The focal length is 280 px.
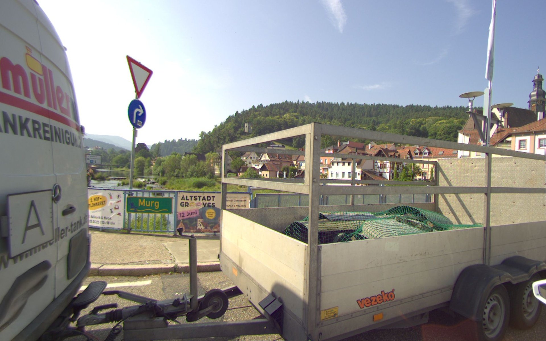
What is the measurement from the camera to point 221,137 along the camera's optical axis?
10.6ft

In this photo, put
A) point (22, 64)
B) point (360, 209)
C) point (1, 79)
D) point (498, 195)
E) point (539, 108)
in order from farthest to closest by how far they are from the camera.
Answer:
point (539, 108) > point (498, 195) > point (360, 209) > point (22, 64) > point (1, 79)

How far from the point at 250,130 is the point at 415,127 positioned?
1.34 metres

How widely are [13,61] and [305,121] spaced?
1729mm

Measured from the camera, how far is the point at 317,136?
1.71 metres

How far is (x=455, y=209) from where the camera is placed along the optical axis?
4944mm

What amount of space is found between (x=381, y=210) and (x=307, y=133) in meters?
2.74

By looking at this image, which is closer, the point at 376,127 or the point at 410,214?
the point at 376,127

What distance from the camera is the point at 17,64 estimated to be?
1677 mm

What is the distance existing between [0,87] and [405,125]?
8.37ft

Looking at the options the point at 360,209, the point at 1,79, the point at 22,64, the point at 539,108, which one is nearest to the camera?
the point at 1,79

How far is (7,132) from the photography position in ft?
5.07

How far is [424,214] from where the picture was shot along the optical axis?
350 cm

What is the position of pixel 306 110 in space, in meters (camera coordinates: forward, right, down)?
(1.76, 0.20, -0.38)

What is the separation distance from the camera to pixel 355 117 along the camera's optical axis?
192 centimetres

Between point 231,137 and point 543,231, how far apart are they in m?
3.91

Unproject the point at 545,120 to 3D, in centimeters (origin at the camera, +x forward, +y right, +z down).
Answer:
(4964, 4796, -889)

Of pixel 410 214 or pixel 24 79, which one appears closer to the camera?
pixel 24 79

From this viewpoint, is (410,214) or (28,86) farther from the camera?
(410,214)

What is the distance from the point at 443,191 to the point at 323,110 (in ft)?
14.9

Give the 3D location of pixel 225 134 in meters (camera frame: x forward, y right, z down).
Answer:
(3.04, -0.54, -0.40)

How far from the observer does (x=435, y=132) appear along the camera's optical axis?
2.34 m

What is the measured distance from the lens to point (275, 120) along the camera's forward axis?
81.8 inches
